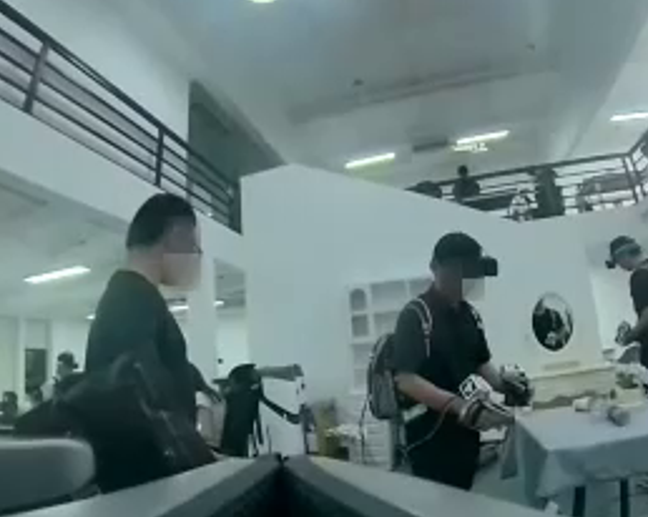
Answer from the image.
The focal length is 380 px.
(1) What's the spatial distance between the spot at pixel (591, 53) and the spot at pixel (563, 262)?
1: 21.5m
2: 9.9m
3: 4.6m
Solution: 3
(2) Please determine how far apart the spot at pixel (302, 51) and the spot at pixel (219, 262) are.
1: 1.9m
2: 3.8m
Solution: 2
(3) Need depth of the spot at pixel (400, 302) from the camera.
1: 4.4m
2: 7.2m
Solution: 1
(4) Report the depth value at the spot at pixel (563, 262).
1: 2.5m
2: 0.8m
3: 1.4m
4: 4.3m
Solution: 4
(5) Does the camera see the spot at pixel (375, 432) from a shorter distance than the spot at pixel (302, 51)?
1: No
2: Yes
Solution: 2
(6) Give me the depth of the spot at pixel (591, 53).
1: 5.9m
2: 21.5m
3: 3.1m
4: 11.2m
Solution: 1
